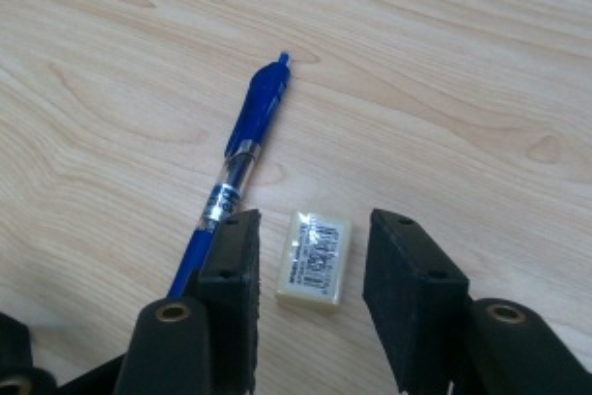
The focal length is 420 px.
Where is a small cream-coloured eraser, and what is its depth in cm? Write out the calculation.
Position in the image: (316, 243)
Edge pixels: (306, 306), (321, 215)
Size in the image = sqrt((321 - 306)**2 + (306 - 215)**2) = 92 px
True size ~ 3.3 cm
Distance from the camera = focal length * true size / size in the image = 420 * 3.3 / 92 = 15.1 cm
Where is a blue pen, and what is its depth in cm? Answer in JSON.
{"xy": [267, 84], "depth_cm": 18.3}
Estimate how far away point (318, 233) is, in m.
0.149
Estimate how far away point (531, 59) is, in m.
0.188
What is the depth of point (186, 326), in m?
0.068
